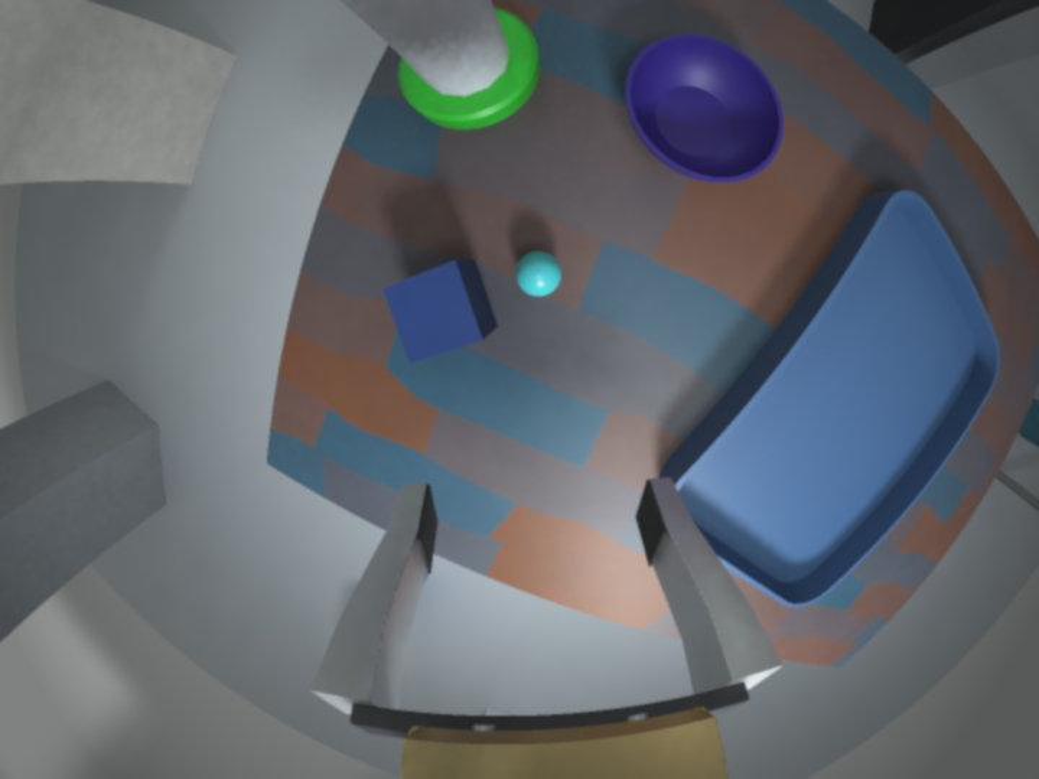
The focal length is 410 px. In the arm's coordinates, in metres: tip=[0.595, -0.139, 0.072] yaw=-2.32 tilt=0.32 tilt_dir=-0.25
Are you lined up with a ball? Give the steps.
Ball: at (538, 273)
Going straight down, the gripper lands at: (556, 391)
Error right in the image ≈ -0.010 m
Error up in the image ≈ 0.078 m
Image right, in the arm's axes = (cos(yaw), sin(yaw)) = (cos(-2.32), sin(-2.32)) = (-0.681, -0.732)
Image up, in the arm's axes = (-sin(yaw), cos(yaw)) = (0.732, -0.681)
Move = error right × image right + error up × image up = -0.010 × (-0.681, -0.732) + 0.078 × (0.732, -0.681) = (0.064, -0.046) m
New position = tip + move = (0.595, -0.139) + (0.064, -0.046) = (0.659, -0.185) m
Distance to move = √(0.064² + (-0.046)²) = 0.079 m
Lined up (within 0.02 m)? 0.079 ≥ 0.02, so no
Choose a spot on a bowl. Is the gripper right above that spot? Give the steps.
Bowl: at (704, 108)
Going straight down, the gripper lands at: (556, 391)
Error right in the image ≈ 0.093 m
Error up in the image ≈ 0.193 m
Image right, in the arm's axes = (cos(yaw), sin(yaw)) = (cos(-2.32), sin(-2.32)) = (-0.681, -0.732)
Image up, in the arm's axes = (-sin(yaw), cos(yaw)) = (0.732, -0.681)
Move = error right × image right + error up × image up = 0.093 × (-0.681, -0.732) + 0.193 × (0.732, -0.681) = (0.078, -0.200) m
New position = tip + move = (0.595, -0.139) + (0.078, -0.200) = (0.673, -0.339) m
Distance to move = √(0.078² + (-0.200)²) = 0.215 m
Lined up (within 0.02 m)? 0.215 ≥ 0.02, so no
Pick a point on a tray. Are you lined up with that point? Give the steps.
Tray: at (843, 407)
Going straight down, the gripper lands at: (556, 391)
Error right in the image ≈ 0.223 m
Error up in the image ≈ -0.002 m
Image right, in the arm's axes = (cos(yaw), sin(yaw)) = (cos(-2.32), sin(-2.32)) = (-0.681, -0.732)
Image up, in the arm's axes = (-sin(yaw), cos(yaw)) = (0.732, -0.681)
Move = error right × image right + error up × image up = 0.223 × (-0.681, -0.732) + (-0.002) × (0.732, -0.681) = (-0.153, -0.162) m
New position = tip + move = (0.595, -0.139) + (-0.153, -0.162) = (0.442, -0.301) m
Distance to move = √((-0.153)² + (-0.162)²) = 0.223 m
Lined up (within 0.02 m)? 0.223 ≥ 0.02, so no
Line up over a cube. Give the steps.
Cube: at (440, 309)
Going straight down, the gripper lands at: (556, 391)
Error right in the image ≈ -0.062 m
Error up in the image ≈ 0.060 m
Image right, in the arm's axes = (cos(yaw), sin(yaw)) = (cos(-2.32), sin(-2.32)) = (-0.681, -0.732)
Image up, in the arm's axes = (-sin(yaw), cos(yaw)) = (0.732, -0.681)
Move = error right × image right + error up × image up = -0.062 × (-0.681, -0.732) + 0.060 × (0.732, -0.681) = (0.086, 0.005) m
New position = tip + move = (0.595, -0.139) + (0.086, 0.005) = (0.681, -0.134) m
Distance to move = √(0.086² + 0.005²) = 0.086 m
Lined up before the move (within 0.02 m)? 0.086 ≥ 0.02, so no
